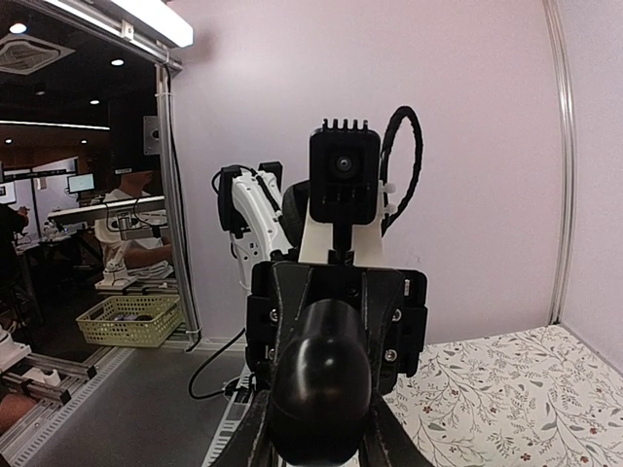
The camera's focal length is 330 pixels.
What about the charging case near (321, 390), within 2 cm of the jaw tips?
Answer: no
